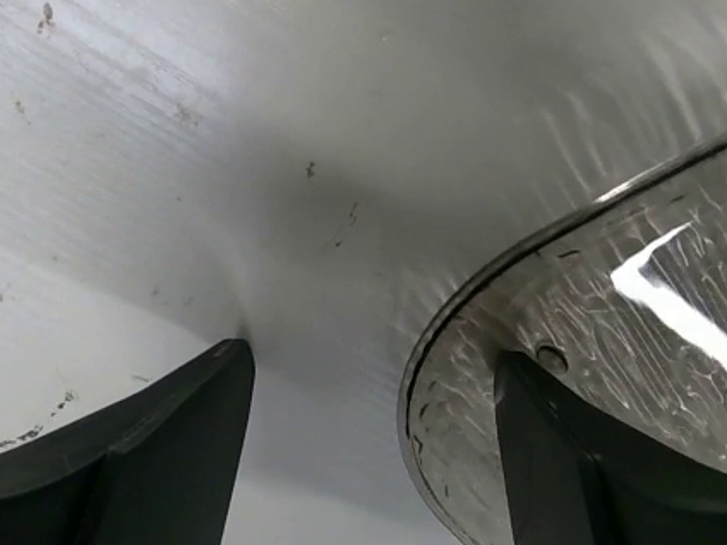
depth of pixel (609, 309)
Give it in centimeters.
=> 13.5
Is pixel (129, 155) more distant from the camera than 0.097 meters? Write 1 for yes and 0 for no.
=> 1
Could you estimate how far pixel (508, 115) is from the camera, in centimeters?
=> 12.1
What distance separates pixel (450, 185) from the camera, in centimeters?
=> 12.9
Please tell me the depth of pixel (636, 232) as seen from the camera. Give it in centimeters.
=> 12.7
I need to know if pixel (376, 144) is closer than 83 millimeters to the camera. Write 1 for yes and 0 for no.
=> 0
